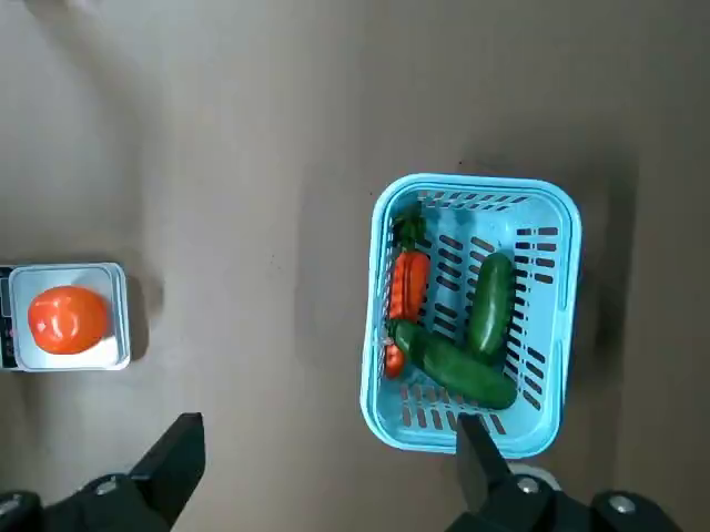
Determine, in the wrist camera frame, whether the TCP must shift up or down to point straight at the light-blue shopping basket @ (x=478, y=184).

Up.

How much reach is still needed along the approach axis to get level with the small orange-red vegetable @ (x=408, y=287)?

377 mm.

Is the target, the small orange-red vegetable @ (x=408, y=287), left or right of where the fingers are?

Right.

Is the light-blue shopping basket @ (x=478, y=184) right of the gripper or left of it?

Right.

if the hand moves 400 mm straight ahead, does it still fall short of the light-blue shopping basket @ (x=478, y=184)

Nope.

